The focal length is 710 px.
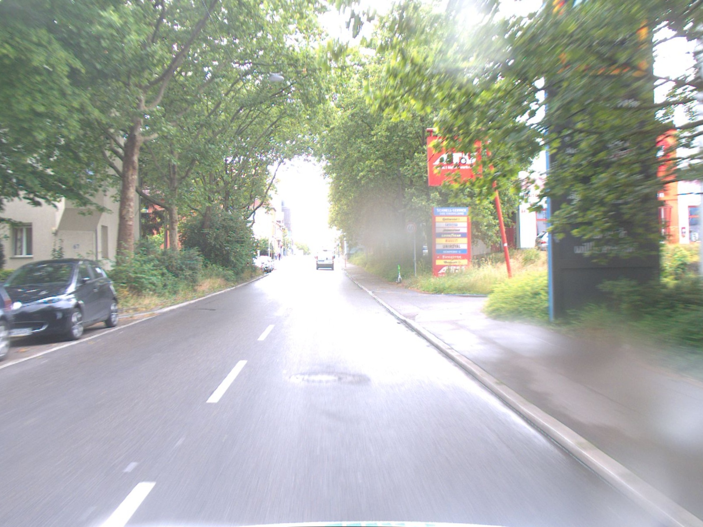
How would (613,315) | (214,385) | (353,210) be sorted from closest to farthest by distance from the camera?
(214,385) < (613,315) < (353,210)

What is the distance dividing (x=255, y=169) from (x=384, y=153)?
1227cm

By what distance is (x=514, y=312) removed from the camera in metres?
16.1

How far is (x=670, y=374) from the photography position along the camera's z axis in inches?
341

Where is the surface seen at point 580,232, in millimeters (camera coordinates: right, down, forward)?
(4212, -539, 13107)

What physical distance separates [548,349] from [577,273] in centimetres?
419

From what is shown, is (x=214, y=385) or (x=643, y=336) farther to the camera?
(x=643, y=336)

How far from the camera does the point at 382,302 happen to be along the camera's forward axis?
2525 cm

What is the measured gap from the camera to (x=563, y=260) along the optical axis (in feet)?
48.8

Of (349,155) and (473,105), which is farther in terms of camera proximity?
(349,155)

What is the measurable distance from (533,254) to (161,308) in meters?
26.2

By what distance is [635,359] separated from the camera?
9.88 metres

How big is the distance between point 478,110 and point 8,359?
27.5ft

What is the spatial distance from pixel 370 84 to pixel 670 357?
20.1ft

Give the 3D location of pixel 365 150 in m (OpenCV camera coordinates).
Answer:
(0.87, -6.51, 42.94)

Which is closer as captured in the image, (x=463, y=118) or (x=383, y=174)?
(x=463, y=118)

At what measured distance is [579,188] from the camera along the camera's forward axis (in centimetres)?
1334

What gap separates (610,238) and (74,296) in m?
10.5

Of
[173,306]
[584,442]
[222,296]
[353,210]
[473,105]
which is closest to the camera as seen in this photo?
[584,442]

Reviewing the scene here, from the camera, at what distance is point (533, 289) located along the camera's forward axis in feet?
54.9

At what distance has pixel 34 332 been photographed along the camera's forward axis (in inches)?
503

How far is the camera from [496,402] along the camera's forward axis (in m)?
7.79

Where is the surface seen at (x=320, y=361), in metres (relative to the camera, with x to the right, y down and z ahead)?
(-0.47, 1.43, 10.94)
